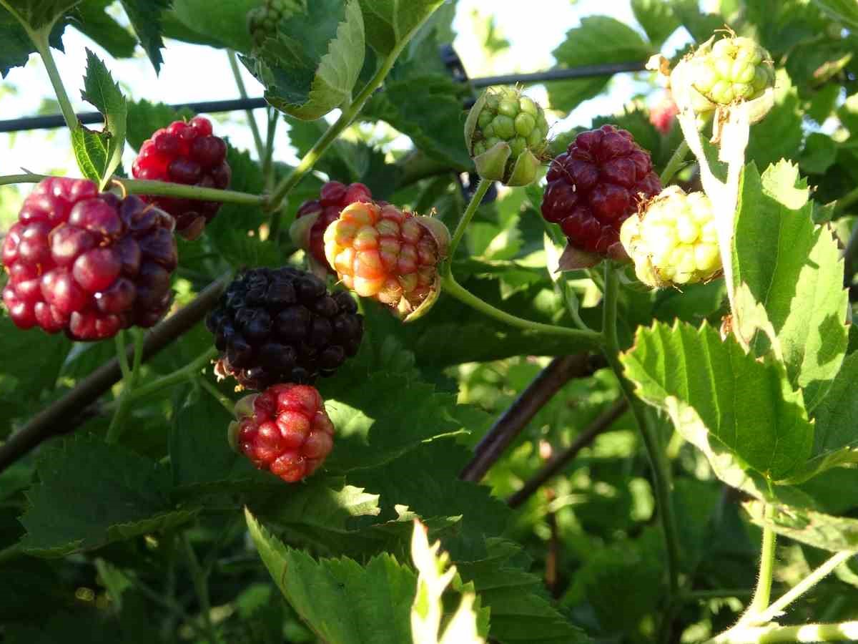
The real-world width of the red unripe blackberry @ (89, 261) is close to 2.2 centimetres.
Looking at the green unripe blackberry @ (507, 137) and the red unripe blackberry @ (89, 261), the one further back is the green unripe blackberry.
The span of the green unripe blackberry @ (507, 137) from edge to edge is 1.2 centimetres.
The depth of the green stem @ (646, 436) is 28.2 centimetres.
